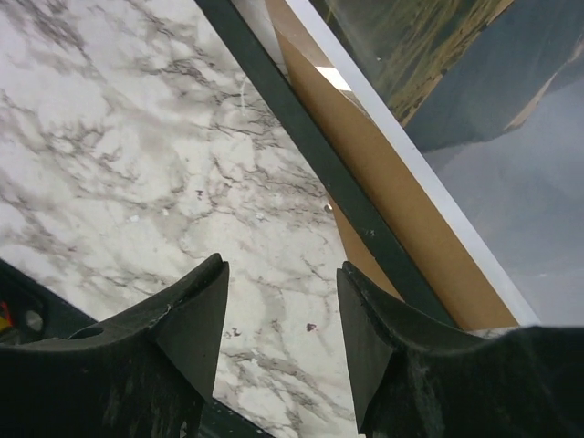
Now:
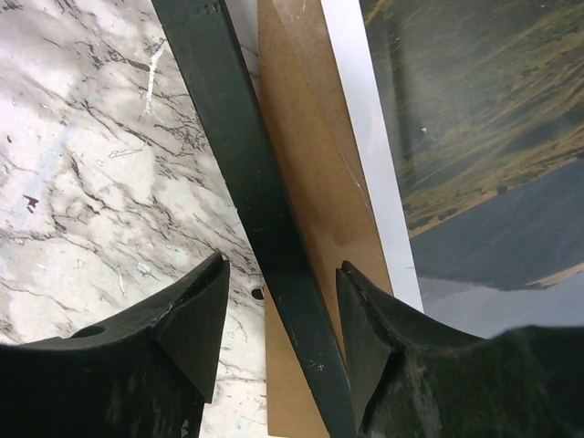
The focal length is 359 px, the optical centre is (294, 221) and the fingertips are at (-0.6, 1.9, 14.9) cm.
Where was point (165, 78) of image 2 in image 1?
[249, 95]
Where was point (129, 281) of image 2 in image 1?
[254, 229]
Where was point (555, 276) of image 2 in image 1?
[521, 114]
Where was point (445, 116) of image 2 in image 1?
[387, 46]
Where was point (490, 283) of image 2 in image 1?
[475, 138]
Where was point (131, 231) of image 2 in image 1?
[249, 191]
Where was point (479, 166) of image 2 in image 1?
[422, 64]
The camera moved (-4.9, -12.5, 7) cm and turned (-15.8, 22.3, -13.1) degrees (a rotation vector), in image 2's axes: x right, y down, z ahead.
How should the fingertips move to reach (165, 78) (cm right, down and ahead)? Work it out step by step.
Same point in image 1: (249, 95)
Lens distortion: small
With the camera's turn undone = (249, 95) rotated by (15.8, -22.3, 13.1) degrees = (125, -88)
Disparity in y = -88 − 78 = -166 px
Pixels from centre = -88 − 221 = -309 px
Depth = (focal length × move down − pixels from centre × move ahead) ÷ disparity = (359 × (-12.5) − (-309) × 7) ÷ (-166) = (-4487.5 − (-2163)) ÷ (-166) = -2324.5 ÷ (-166) = 14.0 cm
Right of the camera = (x − centre x) × depth ÷ focal length = (165 − 294) × 14.0 ÷ 359 = -5.0 cm
Down from the camera = (y − centre y) × depth ÷ focal length = (78 − 221) × 14.0 ÷ 359 = -5.6 cm
From the fingertips = (right, down, depth) − fingertips = (-5.0, -5.6, 14.0) − (-0.6, 1.9, 14.9) = (-4.4, -7.5, -0.9) cm
If I closed now, would that point be between the fingertips? no
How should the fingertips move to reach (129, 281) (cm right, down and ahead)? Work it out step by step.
Same point in image 1: (254, 229)
Lens distortion: small
With the camera's turn undone = (254, 229) rotated by (15.8, -22.3, 13.1) degrees = (105, 92)
Disparity in y = 92 − 281 = -189 px
Pixels from centre = 92 − 221 = -129 px
Depth = (focal length × move down − pixels from centre × move ahead) ÷ disparity = (359 × (-12.5) − (-129) × 7) ÷ (-189) = (-4487.5 − (-903)) ÷ (-189) = -3584.5 ÷ (-189) = 19.0 cm
Right of the camera ≈ -8.9 cm
Down from the camera ≈ 3.2 cm
From the fingertips = (right, down, depth) − fingertips = (-8.9, 3.2, 19.0) − (-0.6, 1.9, 14.9) = (-8.3, 1.3, 4.1) cm
If I closed now, would that point be between the fingertips? no
